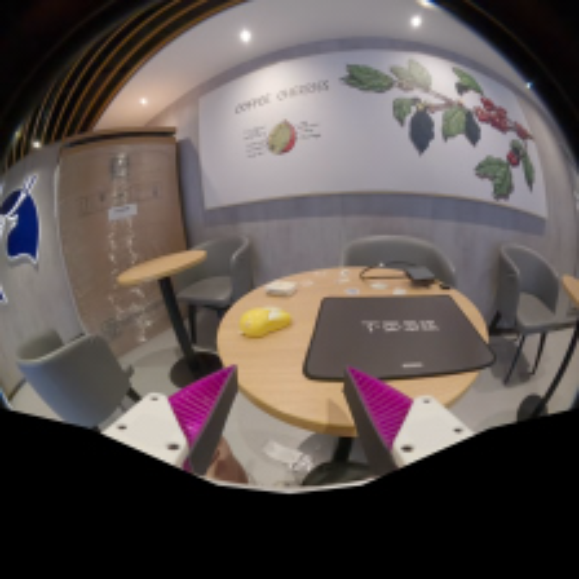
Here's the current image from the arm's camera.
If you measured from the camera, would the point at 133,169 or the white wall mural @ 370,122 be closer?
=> the white wall mural @ 370,122
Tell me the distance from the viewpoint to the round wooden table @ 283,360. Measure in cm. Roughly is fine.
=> 32 centimetres
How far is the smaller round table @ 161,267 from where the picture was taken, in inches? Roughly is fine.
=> 40 inches
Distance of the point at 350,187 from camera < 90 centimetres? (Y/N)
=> N
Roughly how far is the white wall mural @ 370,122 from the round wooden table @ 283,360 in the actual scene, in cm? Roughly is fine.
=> 150 centimetres
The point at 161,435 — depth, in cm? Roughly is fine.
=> 6 centimetres
